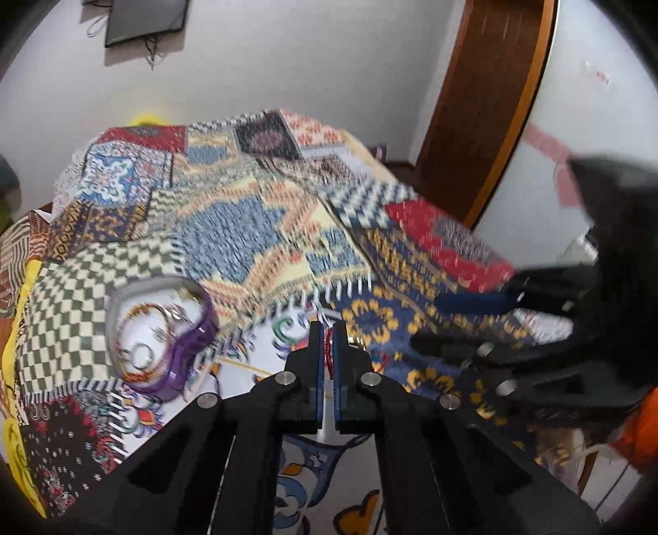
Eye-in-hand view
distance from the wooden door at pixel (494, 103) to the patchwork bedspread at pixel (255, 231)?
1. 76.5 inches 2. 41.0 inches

1. 76.5 inches

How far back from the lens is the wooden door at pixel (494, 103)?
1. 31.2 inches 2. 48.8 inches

2. 48.8 inches

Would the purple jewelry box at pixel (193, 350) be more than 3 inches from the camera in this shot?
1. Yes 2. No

1. Yes

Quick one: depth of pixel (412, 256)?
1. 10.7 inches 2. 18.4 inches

1. 10.7 inches

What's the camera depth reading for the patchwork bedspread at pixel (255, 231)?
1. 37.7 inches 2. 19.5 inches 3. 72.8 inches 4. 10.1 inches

4. 10.1 inches

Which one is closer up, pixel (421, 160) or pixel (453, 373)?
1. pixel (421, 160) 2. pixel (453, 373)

2. pixel (453, 373)

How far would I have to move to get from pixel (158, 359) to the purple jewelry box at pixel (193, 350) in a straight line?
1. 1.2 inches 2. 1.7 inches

1. 1.2 inches

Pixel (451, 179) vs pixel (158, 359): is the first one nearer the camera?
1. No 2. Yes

1. No

